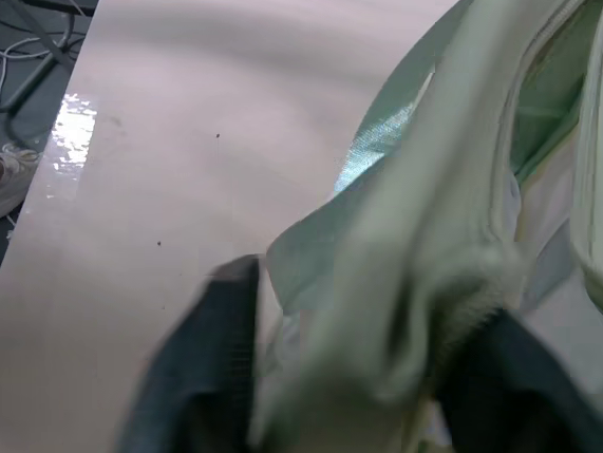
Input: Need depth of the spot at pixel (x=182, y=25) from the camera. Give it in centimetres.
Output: Looks like 35.2 centimetres.
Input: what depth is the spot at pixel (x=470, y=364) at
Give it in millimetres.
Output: That's 63 millimetres.
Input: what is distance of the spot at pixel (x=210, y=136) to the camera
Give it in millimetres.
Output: It's about 291 millimetres away.
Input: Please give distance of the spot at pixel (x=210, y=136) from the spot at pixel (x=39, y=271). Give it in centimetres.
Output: About 13.7 centimetres apart.
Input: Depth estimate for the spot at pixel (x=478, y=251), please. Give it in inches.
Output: 2.7 inches or so.
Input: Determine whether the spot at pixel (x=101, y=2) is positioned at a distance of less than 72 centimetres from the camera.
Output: Yes.
